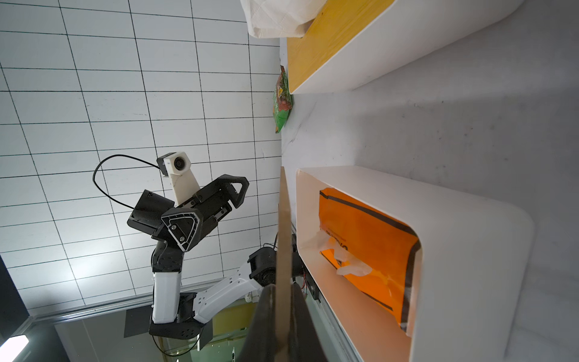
Check whether the distance from the camera to the point at (189, 79) is below 300 millimetres. (yes/no) no
I want to know how far the point at (435, 213) is from the camera. Use a full sentence. The point at (435, 213) has a depth from the camera of 125 millimetres.
Quick one: depth of the point at (168, 60)? Use a full sentence. From where the picture was taken, the point at (168, 60) is about 640 millimetres away.
Give the depth of the point at (397, 46) relative to the camera. Use a full sentence. The depth of the point at (397, 46) is 164 millimetres.
What's the as-the-crow-flies distance from the point at (193, 220) to the point at (435, 213)? Use a full sentence. The distance of the point at (193, 220) from the point at (435, 213) is about 264 millimetres.
Find the real distance, not the image one, between the point at (168, 60) and the point at (76, 258). Use a full sentence. The 3D distance between the point at (168, 60) and the point at (76, 258) comes to 719 millimetres.
Where along the depth axis is the point at (193, 220), counting from the camera? Use a full sentence. The point at (193, 220) lies at roughly 275 millimetres from the camera.
